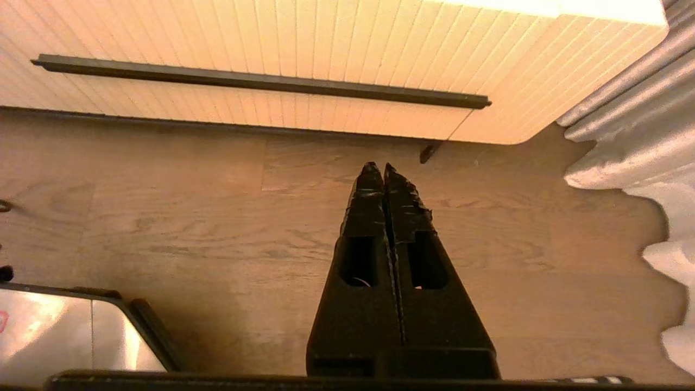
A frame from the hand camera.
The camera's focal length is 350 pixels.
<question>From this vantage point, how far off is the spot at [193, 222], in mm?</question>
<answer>657</answer>
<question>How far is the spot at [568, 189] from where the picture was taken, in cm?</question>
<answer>78.7</answer>
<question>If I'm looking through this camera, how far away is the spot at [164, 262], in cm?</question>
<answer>62.7</answer>
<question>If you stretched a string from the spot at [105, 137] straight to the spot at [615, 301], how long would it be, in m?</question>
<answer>1.084</answer>
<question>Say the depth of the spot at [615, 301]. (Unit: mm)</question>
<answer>708</answer>
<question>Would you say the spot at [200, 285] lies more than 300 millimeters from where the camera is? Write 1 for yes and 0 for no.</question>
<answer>1</answer>
